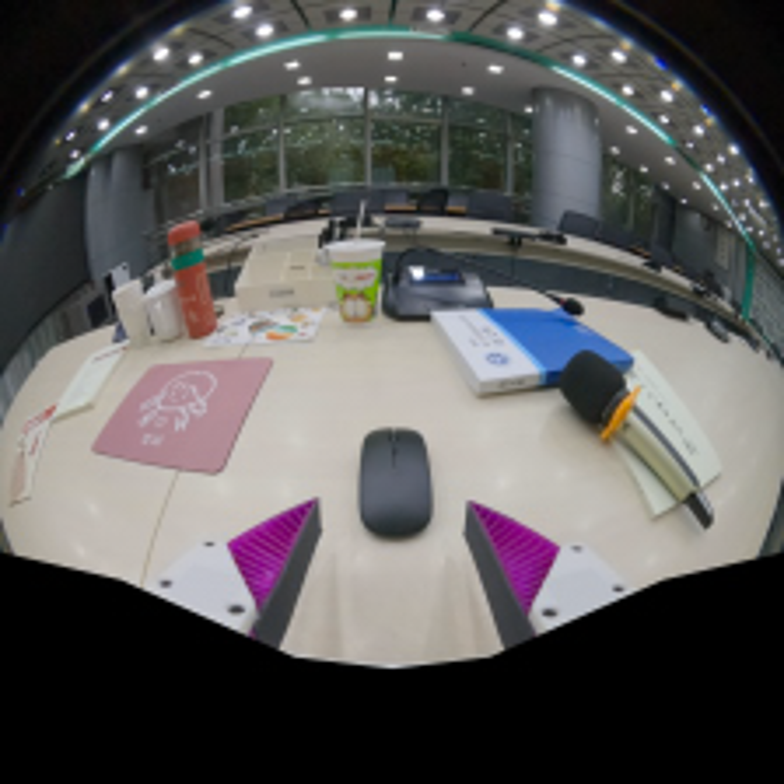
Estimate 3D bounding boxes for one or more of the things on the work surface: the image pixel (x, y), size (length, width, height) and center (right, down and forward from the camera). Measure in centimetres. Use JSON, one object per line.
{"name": "black computer mouse", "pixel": [397, 498], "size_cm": [9.7, 5.5, 2.3], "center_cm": [0.4, 7.3, 24.6]}

